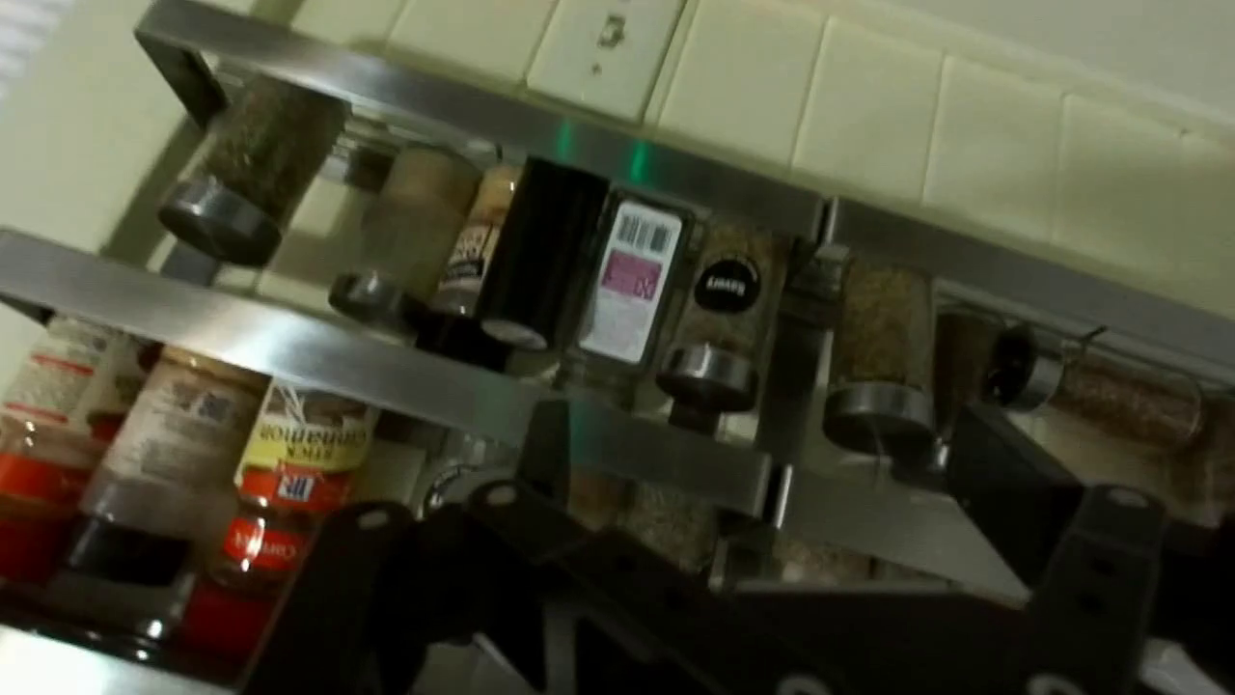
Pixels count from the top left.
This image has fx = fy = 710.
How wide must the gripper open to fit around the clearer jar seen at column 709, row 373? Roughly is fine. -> 0.04 meters
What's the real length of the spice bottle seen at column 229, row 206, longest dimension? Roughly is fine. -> 0.08 meters
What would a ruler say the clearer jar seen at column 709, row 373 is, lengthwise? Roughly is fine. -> 0.08 meters
